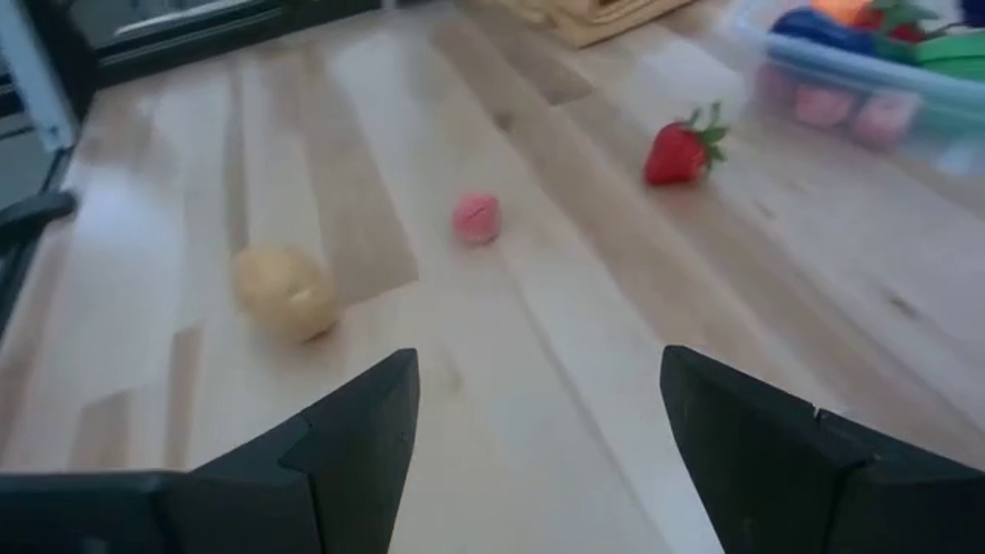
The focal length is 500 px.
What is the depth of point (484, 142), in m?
0.34
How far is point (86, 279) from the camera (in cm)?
30.6
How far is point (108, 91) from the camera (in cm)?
49.5
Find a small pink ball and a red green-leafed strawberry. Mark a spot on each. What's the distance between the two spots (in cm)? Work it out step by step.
Small pink ball: pixel (477, 208), depth ≈ 26.9 cm
Red green-leafed strawberry: pixel (685, 153), depth ≈ 27.4 cm
Offset in the image plane ≈ 11.8 cm
Depth offset = 27.4 − 26.9 = 0.5 cm
Total distance = √(offset in the image plane² + depth offset²) = √(11.8² + 0.5²) = 11.8 cm
